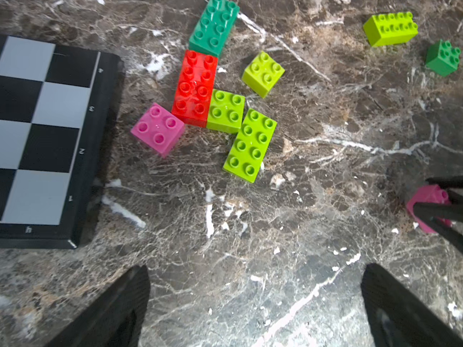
What 3D move, in the hand's own frame, puts the fingertips on the dark green lego brick near <442, 54>? Give it in mm. A rough figure will do. Spell it out.
two hundred fifty-two millimetres right, thirty-seven millimetres up, two hundred sixty-seven millimetres forward
Please report the left/right offset of the green toy block near <254, 138> from the gripper. Give it in mm. A rough figure will do. Spell it out.
two millimetres right
How much reach is still needed along the approach axis to get level with the green toy block near <254, 138>? Give it in mm. A rough figure will do. Spell it out.
one hundred forty-seven millimetres
